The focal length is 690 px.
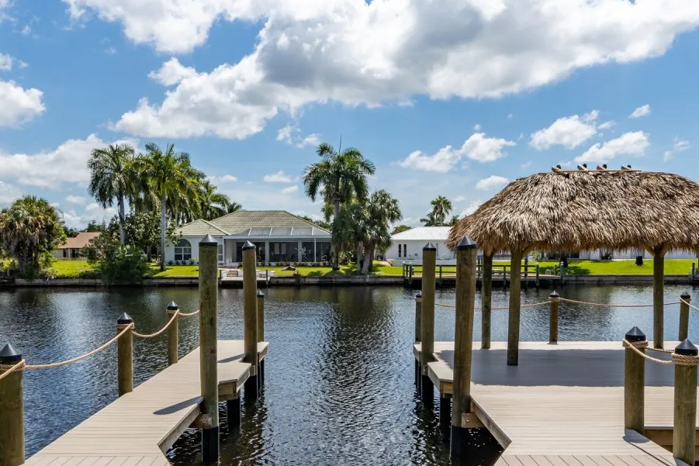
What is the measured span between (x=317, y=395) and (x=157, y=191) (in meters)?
48.8

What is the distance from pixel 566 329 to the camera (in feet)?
88.0

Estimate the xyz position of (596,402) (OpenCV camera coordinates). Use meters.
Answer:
(3.52, 2.44, 9.94)

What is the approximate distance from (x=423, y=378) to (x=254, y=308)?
403 centimetres

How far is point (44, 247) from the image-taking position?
5568cm

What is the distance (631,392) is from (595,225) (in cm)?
586

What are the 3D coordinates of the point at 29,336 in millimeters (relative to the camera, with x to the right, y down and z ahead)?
(-12478, 4102, 26482)

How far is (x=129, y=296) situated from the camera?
44451mm

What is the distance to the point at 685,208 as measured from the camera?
1402 cm

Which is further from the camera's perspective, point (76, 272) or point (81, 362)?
point (76, 272)

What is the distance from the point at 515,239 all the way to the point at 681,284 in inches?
1707

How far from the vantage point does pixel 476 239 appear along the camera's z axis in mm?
14245

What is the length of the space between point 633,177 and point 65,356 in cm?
1726

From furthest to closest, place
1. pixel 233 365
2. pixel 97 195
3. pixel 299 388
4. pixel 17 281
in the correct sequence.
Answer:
pixel 97 195, pixel 17 281, pixel 299 388, pixel 233 365

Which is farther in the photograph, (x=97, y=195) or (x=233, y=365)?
(x=97, y=195)

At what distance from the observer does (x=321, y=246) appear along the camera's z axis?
222 ft

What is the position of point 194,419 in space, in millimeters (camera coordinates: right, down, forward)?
(-2352, 2835, 10286)

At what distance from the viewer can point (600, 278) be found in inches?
2199

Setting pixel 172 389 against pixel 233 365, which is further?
pixel 233 365

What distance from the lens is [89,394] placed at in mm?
15504

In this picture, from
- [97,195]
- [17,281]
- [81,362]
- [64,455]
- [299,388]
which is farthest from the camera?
[97,195]

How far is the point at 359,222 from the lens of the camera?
5419 cm

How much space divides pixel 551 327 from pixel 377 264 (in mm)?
47605
